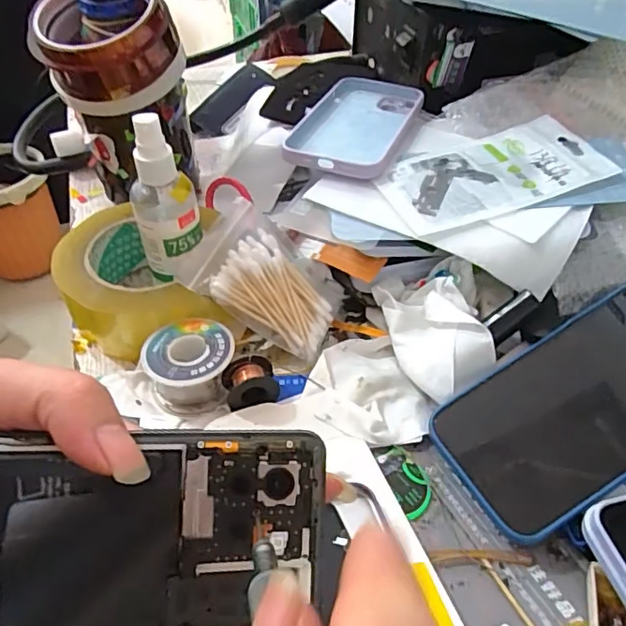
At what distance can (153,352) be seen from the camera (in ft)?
1.03

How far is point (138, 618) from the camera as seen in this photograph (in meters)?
0.18

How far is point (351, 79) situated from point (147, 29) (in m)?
0.18

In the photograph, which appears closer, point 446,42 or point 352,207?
point 352,207

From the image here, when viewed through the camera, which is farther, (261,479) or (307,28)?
(307,28)

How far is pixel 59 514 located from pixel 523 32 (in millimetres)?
441

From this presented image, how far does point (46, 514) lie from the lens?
0.577ft

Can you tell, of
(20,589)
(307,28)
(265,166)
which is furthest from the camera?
(307,28)

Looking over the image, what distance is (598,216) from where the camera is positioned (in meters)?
0.35

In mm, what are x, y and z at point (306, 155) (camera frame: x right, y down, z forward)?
(-4, -109, 373)

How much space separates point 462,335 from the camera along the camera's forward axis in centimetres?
31.0

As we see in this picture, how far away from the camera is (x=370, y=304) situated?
1.217 feet

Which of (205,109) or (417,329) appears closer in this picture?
(417,329)

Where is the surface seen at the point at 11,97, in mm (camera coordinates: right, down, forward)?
(-739, -528, 1317)

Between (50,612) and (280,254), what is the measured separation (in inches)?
9.14

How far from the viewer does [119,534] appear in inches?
7.13

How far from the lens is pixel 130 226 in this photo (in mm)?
389

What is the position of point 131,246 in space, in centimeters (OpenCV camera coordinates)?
(-13.5, -4.9, 39.9)

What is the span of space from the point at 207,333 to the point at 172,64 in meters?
0.20

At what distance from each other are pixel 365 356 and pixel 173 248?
14.0 centimetres

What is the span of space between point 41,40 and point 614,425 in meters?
0.43

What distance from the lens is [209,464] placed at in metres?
0.18

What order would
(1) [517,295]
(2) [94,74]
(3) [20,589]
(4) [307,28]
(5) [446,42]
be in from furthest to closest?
1. (4) [307,28]
2. (5) [446,42]
3. (2) [94,74]
4. (1) [517,295]
5. (3) [20,589]
